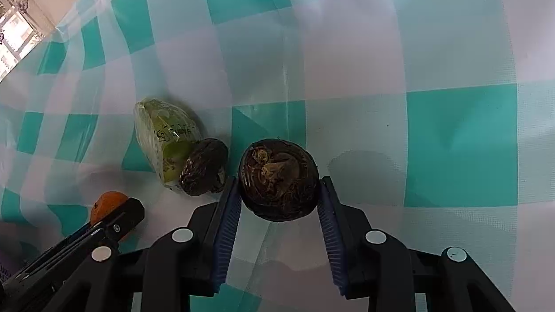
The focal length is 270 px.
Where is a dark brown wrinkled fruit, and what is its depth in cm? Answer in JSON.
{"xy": [279, 181], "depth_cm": 11.0}
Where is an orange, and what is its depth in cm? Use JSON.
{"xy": [107, 205], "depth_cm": 16.3}
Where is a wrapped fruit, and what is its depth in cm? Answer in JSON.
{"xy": [166, 137], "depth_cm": 15.8}
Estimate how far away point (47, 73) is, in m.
0.276
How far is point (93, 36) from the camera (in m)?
0.248
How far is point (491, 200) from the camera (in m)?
0.088
